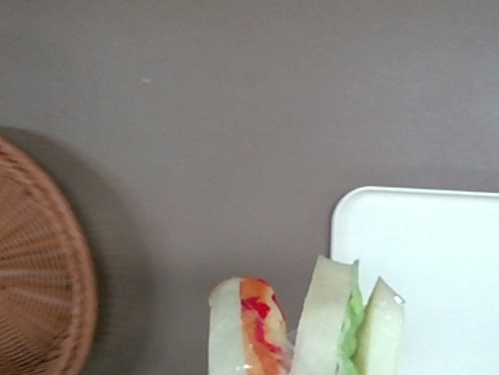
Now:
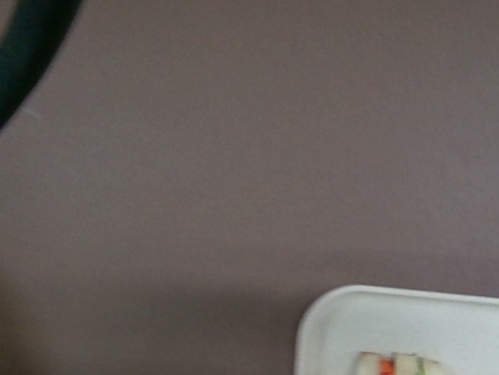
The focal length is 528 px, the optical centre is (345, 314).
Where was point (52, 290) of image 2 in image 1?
[163, 200]
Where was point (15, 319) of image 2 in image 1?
[138, 221]
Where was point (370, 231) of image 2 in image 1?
[373, 153]
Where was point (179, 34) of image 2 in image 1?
[245, 26]
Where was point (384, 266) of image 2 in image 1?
[382, 175]
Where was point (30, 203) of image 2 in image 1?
[145, 141]
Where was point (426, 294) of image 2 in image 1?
[408, 190]
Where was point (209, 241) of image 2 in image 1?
[270, 163]
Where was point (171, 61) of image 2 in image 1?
[240, 44]
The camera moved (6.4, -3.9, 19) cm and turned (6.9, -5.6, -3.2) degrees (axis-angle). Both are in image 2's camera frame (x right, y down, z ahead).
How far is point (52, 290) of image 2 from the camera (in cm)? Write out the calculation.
Match in image 1: (163, 200)
Lens distortion: small
Corrected for the turn = (163, 200) rotated by (-6.9, 5.6, 3.2) degrees = (226, 259)
Parallax in x = 226 - 52 = 174 px
Pixels from centre = 226 - 345 = -119 px
Depth = (focal length * move right - pixels from centre * move ahead) / parallax = (528 * 6.4 - (-119) * 19) / 174 = (3379.2 - (-2261)) / 174 = 5640.2 / 174 = 32.4 cm
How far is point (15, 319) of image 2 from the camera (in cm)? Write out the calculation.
Match in image 1: (138, 221)
Lens distortion: small
Corrected for the turn = (138, 221) rotated by (-6.9, 5.6, 3.2) degrees = (202, 278)
Parallax in x = 202 - 15 = 187 px
Pixels from centre = 202 - 345 = -143 px
Depth = (focal length * move right - pixels from centre * move ahead) / parallax = (528 * 6.4 - (-143) * 19) / 187 = (3379.2 - (-2717)) / 187 = 6096.2 / 187 = 32.6 cm
